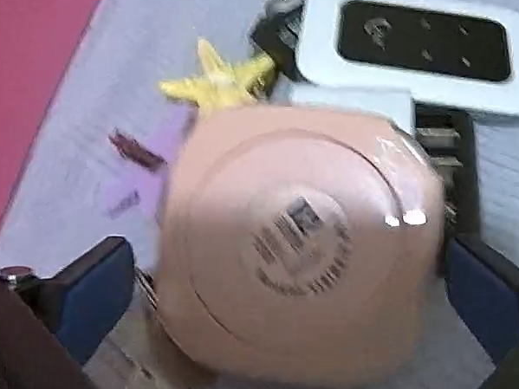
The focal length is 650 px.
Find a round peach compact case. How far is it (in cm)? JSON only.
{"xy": [299, 219], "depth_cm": 15.4}
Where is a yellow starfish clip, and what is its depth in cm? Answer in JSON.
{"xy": [222, 86], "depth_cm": 25.3}
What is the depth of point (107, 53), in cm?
29.4
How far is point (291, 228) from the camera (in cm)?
15.4
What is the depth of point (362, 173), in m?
0.156
